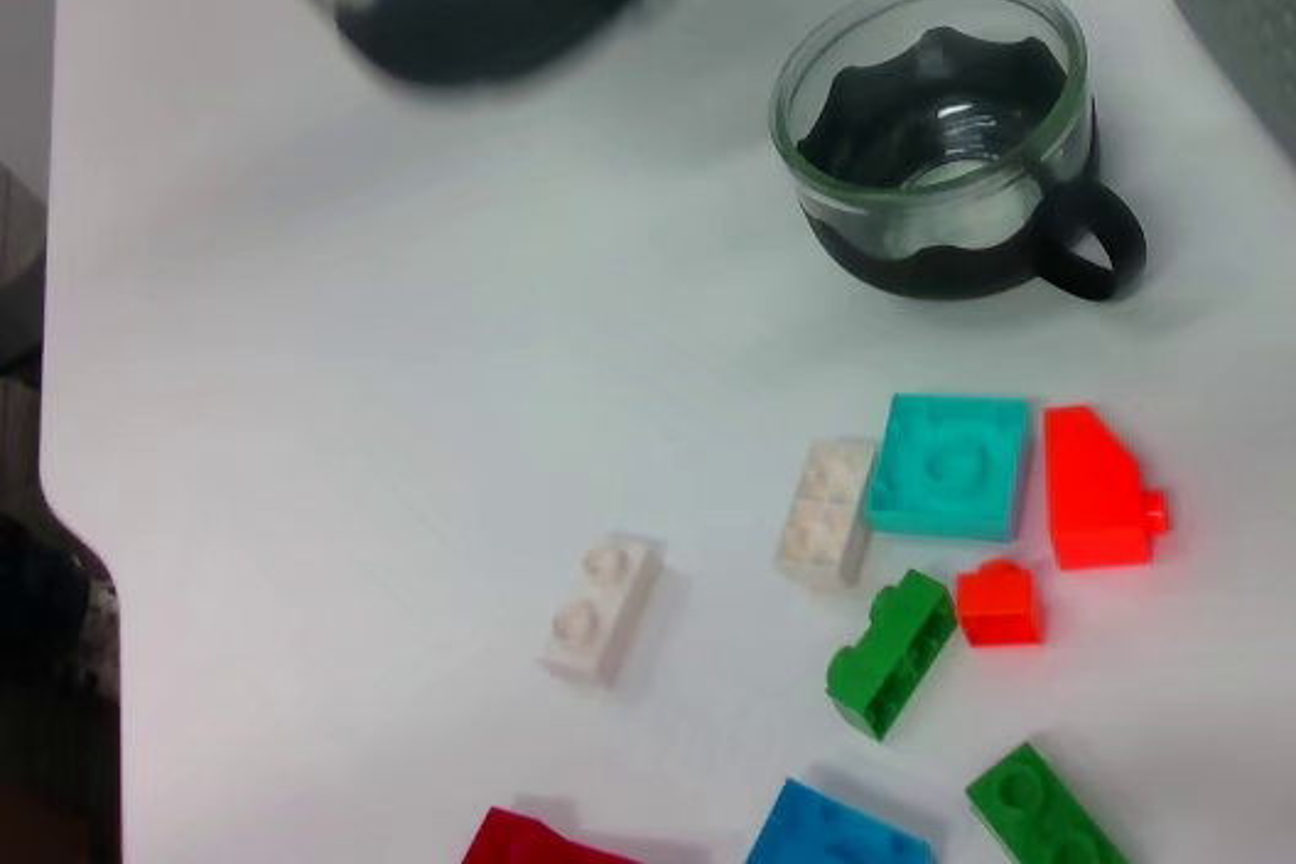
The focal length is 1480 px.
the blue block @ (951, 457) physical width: 0.032 m
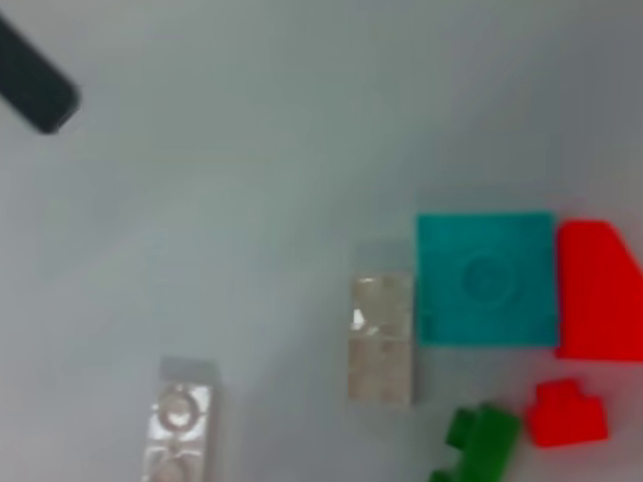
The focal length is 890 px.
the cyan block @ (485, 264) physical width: 0.030 m
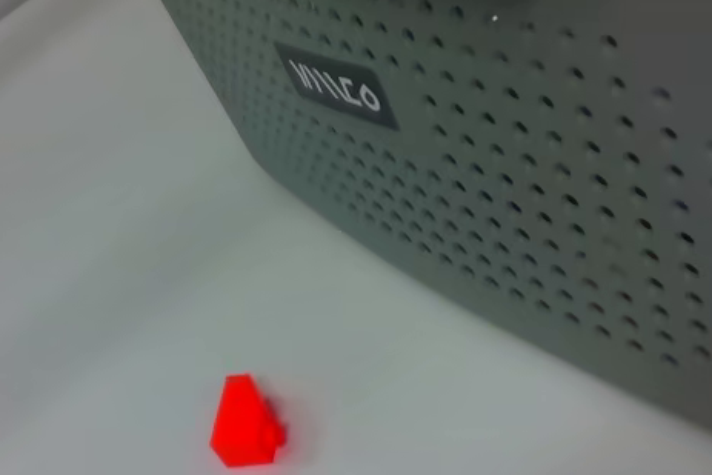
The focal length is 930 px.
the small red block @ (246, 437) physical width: 0.022 m
